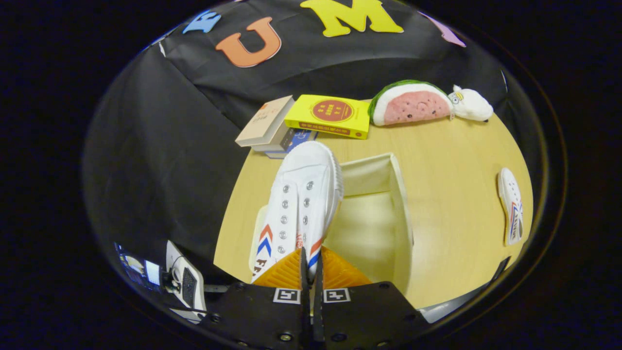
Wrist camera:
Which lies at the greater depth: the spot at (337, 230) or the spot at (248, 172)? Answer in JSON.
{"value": "spot at (248, 172)"}

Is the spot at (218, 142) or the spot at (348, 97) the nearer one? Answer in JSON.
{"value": "spot at (348, 97)"}

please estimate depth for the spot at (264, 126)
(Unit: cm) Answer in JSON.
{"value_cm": 49.3}

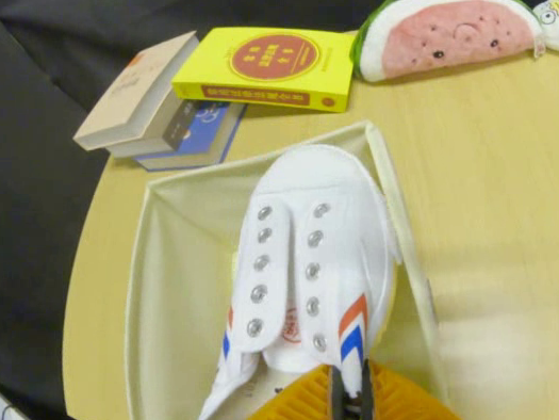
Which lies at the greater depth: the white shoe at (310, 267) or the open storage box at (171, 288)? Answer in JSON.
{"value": "open storage box"}

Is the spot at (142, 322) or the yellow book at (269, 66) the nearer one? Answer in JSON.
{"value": "spot at (142, 322)"}

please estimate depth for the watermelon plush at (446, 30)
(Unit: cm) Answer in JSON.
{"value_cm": 36.4}

